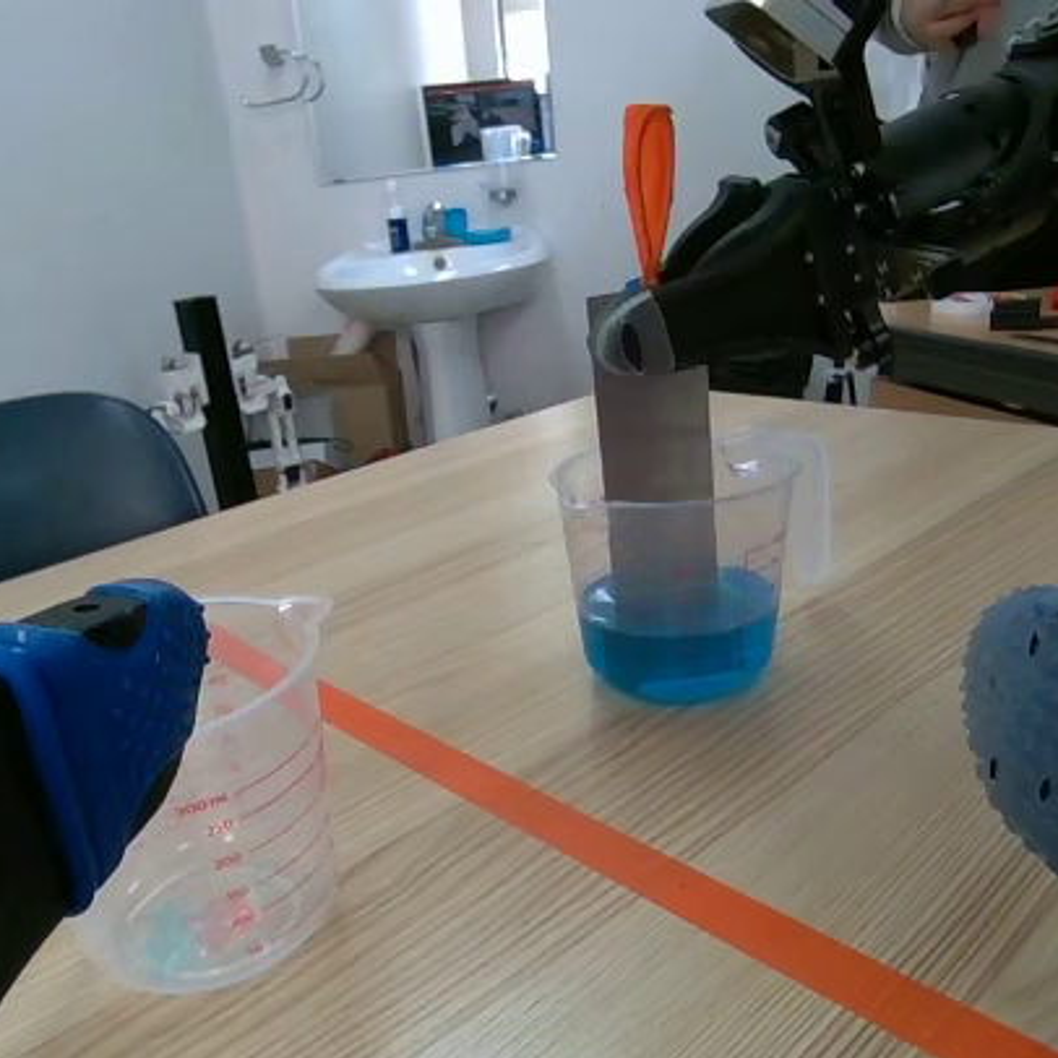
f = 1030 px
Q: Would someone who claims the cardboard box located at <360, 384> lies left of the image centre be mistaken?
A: no
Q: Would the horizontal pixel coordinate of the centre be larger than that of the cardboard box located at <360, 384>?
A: yes
